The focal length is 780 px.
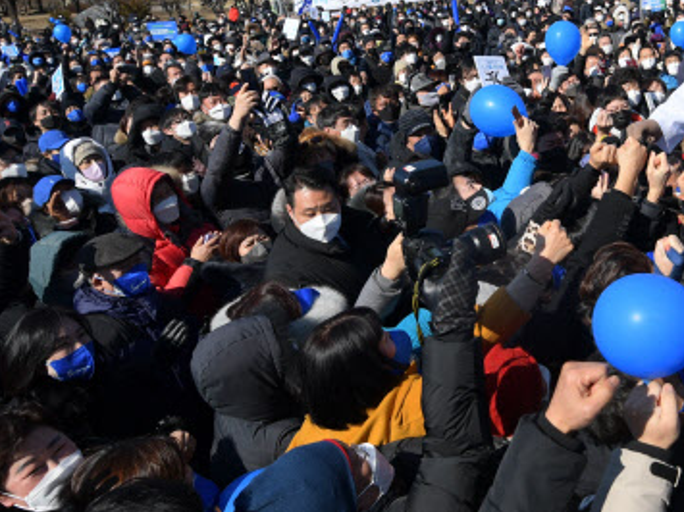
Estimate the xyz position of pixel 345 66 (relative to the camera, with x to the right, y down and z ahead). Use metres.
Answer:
(0.08, -2.82, 11.69)

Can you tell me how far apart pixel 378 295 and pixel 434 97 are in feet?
17.9

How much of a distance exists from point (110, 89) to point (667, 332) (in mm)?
9000

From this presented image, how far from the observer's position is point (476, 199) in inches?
172

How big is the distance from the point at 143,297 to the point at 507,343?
1.83 meters

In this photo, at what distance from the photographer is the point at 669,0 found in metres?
23.5

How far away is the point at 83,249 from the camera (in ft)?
12.9

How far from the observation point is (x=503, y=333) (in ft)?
9.32

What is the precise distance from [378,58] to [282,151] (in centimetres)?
963

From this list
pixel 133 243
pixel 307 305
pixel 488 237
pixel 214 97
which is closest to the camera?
pixel 488 237

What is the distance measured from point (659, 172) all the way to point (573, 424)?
230 cm

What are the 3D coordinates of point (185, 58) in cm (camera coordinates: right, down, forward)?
(-297, -383, 1565)

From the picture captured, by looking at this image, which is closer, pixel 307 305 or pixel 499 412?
pixel 499 412

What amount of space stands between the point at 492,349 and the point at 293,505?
115cm

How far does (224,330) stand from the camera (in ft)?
9.15

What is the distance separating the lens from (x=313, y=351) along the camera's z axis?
2.41 metres

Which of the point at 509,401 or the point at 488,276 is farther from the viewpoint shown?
the point at 488,276

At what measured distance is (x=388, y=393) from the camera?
2515mm

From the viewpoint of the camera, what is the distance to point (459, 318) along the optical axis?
197 cm

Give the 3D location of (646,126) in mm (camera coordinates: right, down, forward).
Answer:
(1240, -531, 3048)

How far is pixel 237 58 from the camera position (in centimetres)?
1589

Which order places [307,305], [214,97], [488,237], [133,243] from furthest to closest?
[214,97]
[133,243]
[307,305]
[488,237]

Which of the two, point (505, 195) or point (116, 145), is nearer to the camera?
point (505, 195)
